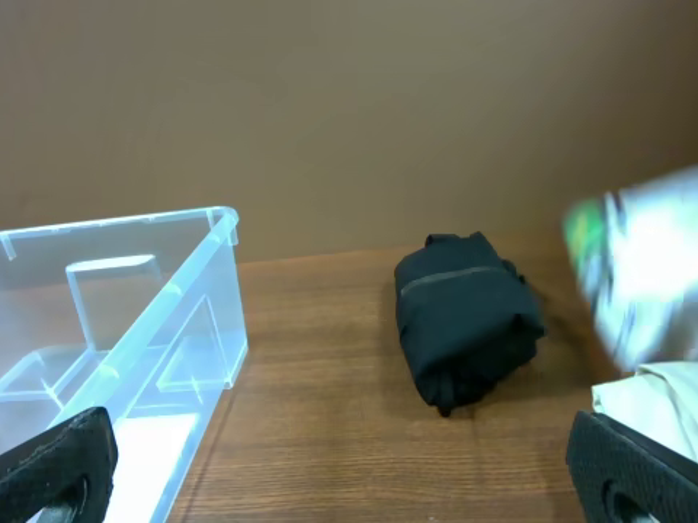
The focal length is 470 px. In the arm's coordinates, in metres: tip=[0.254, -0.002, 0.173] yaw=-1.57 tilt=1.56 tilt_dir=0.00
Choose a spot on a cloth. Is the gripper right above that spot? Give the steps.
Cloth: at (468, 318)
Spot straight below the gripper: below the image
Offset right in the image ~ 0.067 m
Offset up in the image ~ 0.222 m
Image right, in the arm's axes = (cos(yaw), sin(yaw)) = (cos(-1.57), sin(-1.57)) = (0.001, -1.000)
Image up, in the arm's axes = (-sin(yaw), cos(yaw)) = (1.000, 0.001)
Move = offset right * image right + offset up * image up = 0.067 * (0.001, -1.000) + 0.222 * (1.000, 0.001) = (0.222, -0.067) m
Goal = tip + move = (0.254, -0.002) + (0.222, -0.067) = (0.476, -0.069) m
Length of the move = sqrt(0.222**2 + (-0.067)**2) = 0.232 m
Lined up (within 0.02 m)? 0.232 >= 0.02, so no
